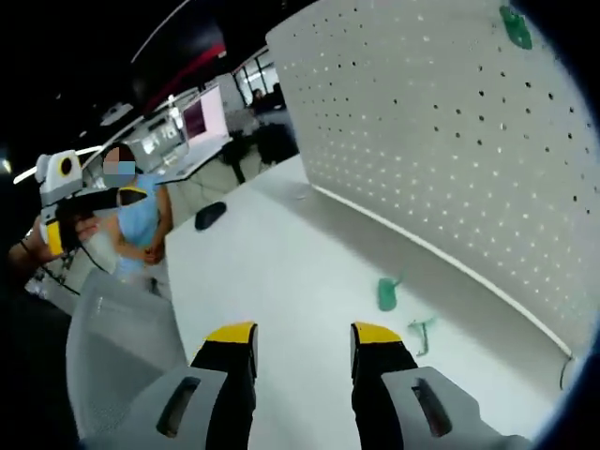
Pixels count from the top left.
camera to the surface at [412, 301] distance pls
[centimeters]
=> 21 cm
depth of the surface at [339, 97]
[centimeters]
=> 23 cm
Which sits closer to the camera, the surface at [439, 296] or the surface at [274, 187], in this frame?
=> the surface at [439, 296]
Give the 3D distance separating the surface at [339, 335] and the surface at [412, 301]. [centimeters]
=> 10 cm
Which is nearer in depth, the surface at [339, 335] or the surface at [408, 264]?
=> the surface at [339, 335]
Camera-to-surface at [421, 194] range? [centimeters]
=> 23 cm
